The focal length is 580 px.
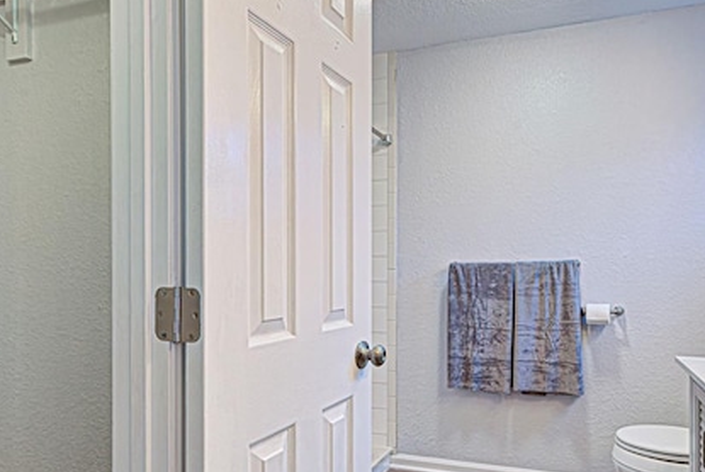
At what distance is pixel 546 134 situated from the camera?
285 centimetres

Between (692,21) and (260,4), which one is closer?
(260,4)

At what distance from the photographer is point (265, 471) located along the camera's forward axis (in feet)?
3.34

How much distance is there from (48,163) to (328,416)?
1142 mm

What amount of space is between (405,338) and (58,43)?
210 centimetres

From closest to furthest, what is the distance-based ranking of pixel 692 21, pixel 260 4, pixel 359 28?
pixel 260 4 → pixel 359 28 → pixel 692 21

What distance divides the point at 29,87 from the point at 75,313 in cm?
69

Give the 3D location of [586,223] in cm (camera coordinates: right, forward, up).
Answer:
(113, 276, 6)

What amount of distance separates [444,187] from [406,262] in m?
0.45

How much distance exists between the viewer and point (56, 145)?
5.67 ft

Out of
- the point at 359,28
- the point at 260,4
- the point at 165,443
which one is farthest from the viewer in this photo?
the point at 359,28

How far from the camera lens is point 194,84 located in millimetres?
911

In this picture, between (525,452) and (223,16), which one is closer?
(223,16)

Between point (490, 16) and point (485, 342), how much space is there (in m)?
1.55

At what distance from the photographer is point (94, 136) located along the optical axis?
1691 mm

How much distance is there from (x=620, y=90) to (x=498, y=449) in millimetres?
1848

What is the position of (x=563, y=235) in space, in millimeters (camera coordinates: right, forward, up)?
(1031, 2801, 1)

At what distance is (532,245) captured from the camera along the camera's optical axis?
2854 mm

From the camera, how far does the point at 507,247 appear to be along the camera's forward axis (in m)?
2.91

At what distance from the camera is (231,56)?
3.20ft

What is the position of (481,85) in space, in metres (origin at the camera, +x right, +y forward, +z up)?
(0.66, 3.00, 0.77)

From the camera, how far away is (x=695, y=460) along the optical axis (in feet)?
4.98

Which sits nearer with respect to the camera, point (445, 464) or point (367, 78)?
point (367, 78)
